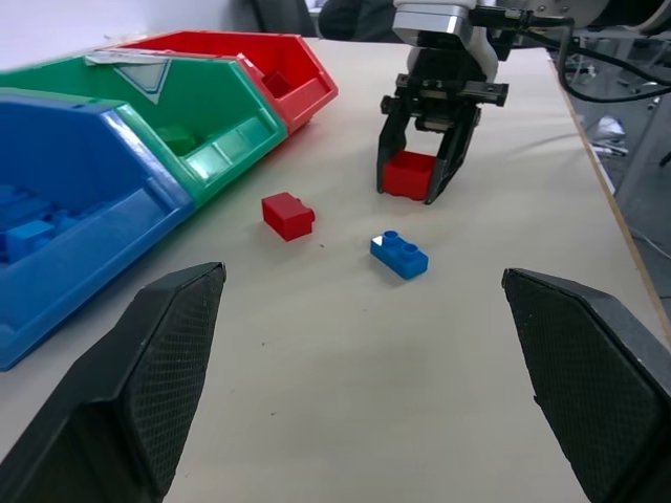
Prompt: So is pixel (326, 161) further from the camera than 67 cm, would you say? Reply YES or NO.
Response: NO

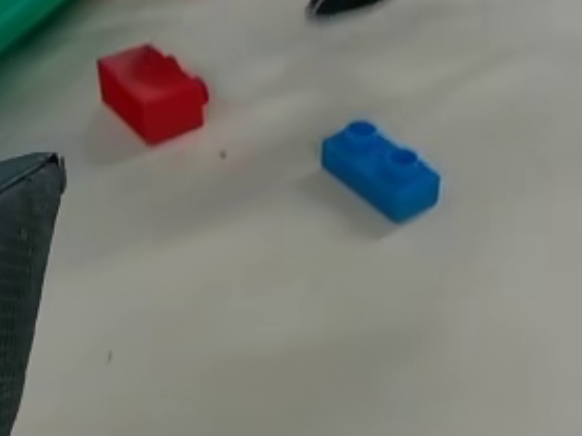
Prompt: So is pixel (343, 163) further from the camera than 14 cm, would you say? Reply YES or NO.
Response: YES

